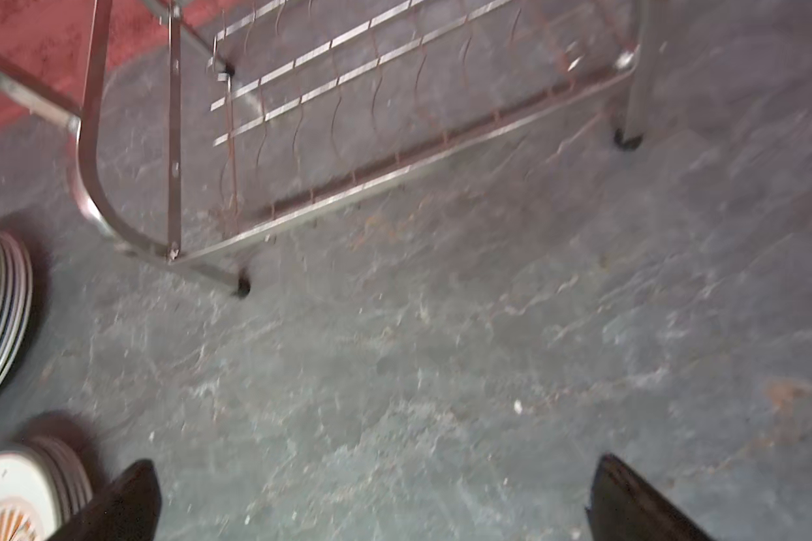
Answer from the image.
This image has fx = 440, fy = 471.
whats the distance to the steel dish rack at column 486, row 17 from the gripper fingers about 36.3 cm
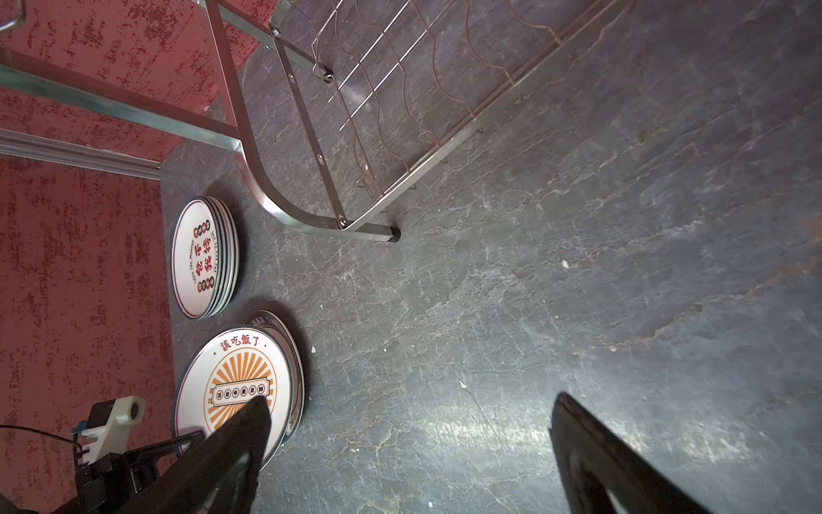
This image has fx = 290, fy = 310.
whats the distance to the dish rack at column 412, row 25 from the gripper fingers about 35.5 cm
